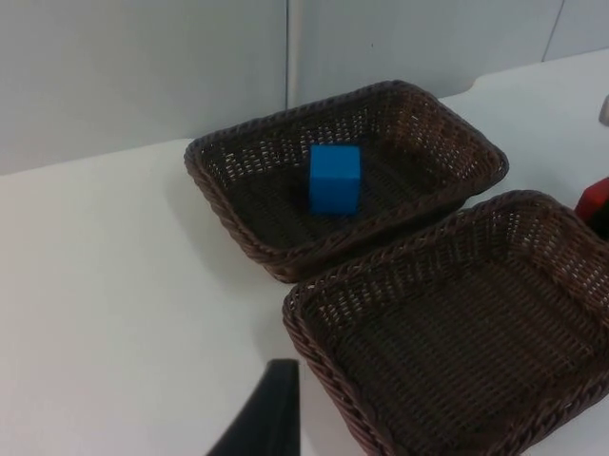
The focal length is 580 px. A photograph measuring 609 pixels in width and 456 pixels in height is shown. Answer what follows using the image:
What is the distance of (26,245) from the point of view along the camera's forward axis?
572mm

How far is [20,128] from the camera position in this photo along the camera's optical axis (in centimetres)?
60.7

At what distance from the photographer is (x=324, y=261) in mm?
511

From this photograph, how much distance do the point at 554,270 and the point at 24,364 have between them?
18.70 inches

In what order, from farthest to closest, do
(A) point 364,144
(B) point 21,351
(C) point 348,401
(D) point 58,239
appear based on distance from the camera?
1. (A) point 364,144
2. (D) point 58,239
3. (B) point 21,351
4. (C) point 348,401

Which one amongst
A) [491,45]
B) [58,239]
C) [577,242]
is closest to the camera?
[577,242]

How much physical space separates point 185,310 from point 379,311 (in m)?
0.175

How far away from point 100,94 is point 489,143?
0.408 meters

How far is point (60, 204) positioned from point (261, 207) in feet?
0.690

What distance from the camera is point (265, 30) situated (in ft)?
2.100

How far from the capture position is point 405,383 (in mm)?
472

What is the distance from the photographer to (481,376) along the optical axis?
48.0 centimetres

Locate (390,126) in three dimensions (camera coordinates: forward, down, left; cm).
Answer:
(68.3, -13.1, -9.7)

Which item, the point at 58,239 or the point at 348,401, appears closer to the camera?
the point at 348,401

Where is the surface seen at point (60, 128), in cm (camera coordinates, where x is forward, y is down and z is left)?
(62.5, -11.7, 26.3)

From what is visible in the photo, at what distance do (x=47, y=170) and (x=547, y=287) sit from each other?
53.4cm

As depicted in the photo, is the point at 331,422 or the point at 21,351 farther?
the point at 21,351

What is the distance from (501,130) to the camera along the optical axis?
745 mm

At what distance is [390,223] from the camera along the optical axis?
52.0cm

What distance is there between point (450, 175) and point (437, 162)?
0.073ft

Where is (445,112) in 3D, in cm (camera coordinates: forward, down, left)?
(64.2, -13.9, -15.1)

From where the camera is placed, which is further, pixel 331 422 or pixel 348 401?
pixel 331 422

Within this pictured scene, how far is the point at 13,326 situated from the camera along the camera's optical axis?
1.669 ft
